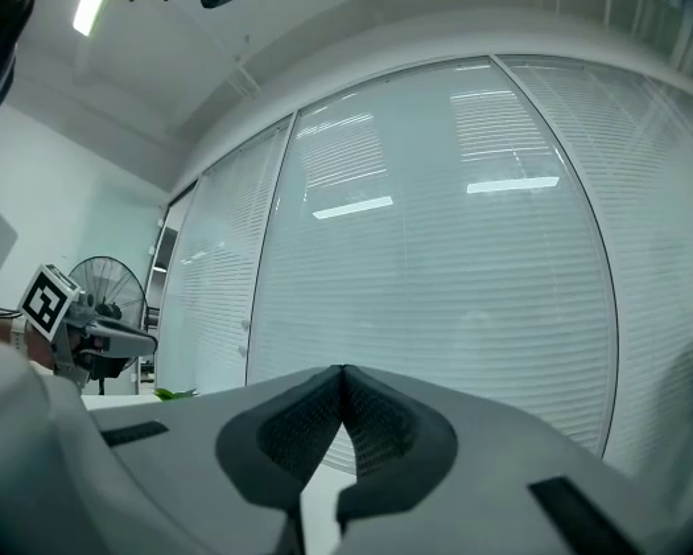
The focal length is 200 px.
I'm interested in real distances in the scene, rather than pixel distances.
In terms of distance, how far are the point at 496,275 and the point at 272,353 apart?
67.7cm

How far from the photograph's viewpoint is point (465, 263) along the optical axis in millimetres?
433

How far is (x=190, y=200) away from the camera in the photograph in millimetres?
1284

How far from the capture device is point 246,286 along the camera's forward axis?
0.739 metres

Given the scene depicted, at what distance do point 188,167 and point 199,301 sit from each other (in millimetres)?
1701

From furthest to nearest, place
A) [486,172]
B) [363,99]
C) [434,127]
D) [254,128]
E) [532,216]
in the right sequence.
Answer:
[254,128] → [363,99] → [434,127] → [486,172] → [532,216]

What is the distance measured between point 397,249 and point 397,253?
0.036 feet

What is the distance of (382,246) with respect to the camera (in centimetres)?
53.5

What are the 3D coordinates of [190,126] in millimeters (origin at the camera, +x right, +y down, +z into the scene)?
(-1834, -1718, 1604)

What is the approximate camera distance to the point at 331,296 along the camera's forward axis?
1.865 feet

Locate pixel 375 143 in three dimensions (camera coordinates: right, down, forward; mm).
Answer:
(104, -488, 632)

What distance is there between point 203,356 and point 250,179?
918 mm

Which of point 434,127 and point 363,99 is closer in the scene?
point 434,127

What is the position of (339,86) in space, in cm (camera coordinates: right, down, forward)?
(-4.3, -102.7, 81.2)

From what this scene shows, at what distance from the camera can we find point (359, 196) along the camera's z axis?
60.6cm

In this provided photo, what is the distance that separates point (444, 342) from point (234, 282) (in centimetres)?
79.5

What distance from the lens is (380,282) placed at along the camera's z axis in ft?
1.693

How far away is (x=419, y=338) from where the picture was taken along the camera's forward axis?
0.445m

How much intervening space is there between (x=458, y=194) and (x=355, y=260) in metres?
0.342

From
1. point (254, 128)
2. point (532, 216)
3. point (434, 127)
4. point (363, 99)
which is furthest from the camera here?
point (254, 128)

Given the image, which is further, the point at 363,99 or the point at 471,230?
the point at 363,99

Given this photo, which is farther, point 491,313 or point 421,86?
point 421,86

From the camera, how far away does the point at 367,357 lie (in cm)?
48.7
